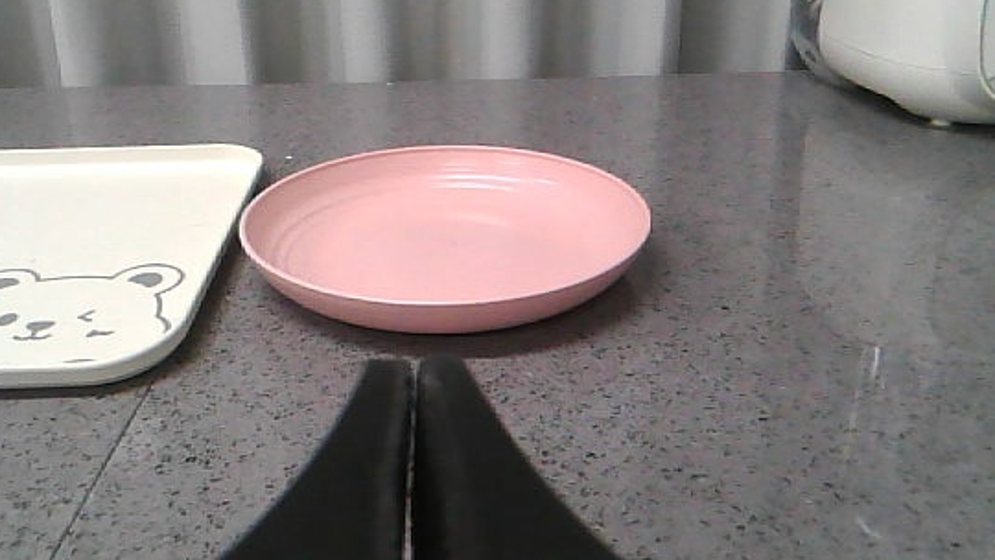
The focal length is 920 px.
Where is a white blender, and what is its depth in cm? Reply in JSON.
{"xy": [914, 0], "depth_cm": 59.0}
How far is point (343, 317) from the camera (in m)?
0.374
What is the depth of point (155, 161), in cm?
57.9
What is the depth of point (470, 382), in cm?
10.9
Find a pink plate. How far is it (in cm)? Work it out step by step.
Position in the image: (426, 240)
Endpoints: (240, 239), (645, 239)
Size in the image = 645 - 240 = 405 px
Actual size ≈ 18.2 cm
Distance = focal length × actual size / size in the image = 920 × 18.2 / 405 = 41.3 cm
